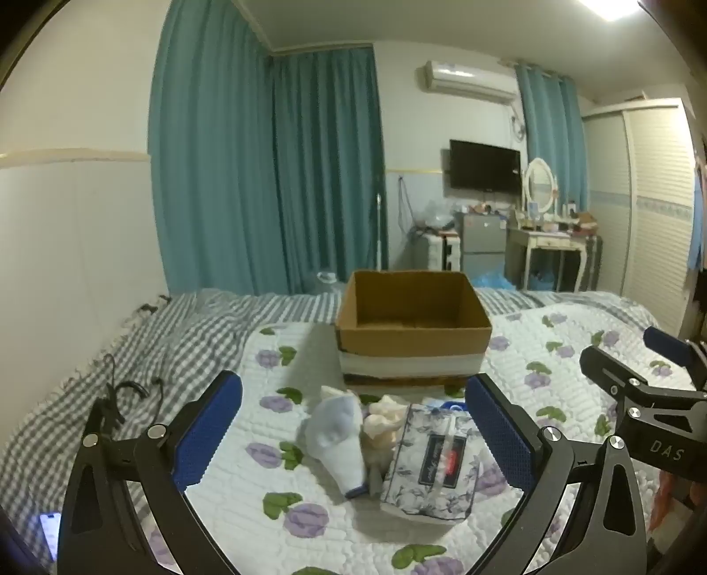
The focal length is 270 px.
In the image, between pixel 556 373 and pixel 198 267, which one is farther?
pixel 198 267

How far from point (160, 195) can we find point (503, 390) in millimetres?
1051

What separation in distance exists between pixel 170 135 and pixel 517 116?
2752mm

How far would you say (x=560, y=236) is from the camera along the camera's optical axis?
176.9 cm

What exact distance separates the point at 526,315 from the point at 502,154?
2115 mm

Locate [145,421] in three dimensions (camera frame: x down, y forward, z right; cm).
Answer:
(16.9, 26.4, -28.3)

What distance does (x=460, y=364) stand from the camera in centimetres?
36.5

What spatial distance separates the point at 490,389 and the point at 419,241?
2067 millimetres

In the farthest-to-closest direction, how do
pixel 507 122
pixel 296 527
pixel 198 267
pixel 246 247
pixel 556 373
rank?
pixel 507 122 > pixel 246 247 > pixel 198 267 > pixel 556 373 > pixel 296 527

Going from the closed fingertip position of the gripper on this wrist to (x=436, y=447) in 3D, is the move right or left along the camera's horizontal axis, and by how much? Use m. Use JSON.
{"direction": "right", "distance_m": 0.080}

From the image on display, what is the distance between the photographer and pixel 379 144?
6.656 feet

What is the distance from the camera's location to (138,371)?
42.1 centimetres

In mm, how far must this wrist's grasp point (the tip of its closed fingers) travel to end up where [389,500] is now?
173

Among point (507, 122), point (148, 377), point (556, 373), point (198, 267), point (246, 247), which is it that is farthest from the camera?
point (507, 122)

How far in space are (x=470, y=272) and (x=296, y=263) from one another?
1.470 meters

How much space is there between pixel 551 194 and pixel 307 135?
7.625 feet

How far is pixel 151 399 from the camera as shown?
0.996 ft

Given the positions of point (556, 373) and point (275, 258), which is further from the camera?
point (275, 258)

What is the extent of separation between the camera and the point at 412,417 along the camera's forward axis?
0.824 feet

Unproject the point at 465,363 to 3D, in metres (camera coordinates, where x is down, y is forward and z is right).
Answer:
(0.096, 0.364, 0.165)

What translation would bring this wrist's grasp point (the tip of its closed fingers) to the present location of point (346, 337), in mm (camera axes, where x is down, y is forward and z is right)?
(18, 229, -8)

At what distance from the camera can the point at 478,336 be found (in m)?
0.340

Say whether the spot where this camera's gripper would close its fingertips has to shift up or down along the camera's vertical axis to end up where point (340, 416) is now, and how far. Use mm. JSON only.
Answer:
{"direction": "down", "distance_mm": 100}

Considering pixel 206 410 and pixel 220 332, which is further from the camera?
pixel 220 332

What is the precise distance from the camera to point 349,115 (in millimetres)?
1959

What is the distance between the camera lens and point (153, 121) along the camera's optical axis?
1.893 feet

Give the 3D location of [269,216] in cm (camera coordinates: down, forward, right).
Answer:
(-60.7, 193.2, -62.5)
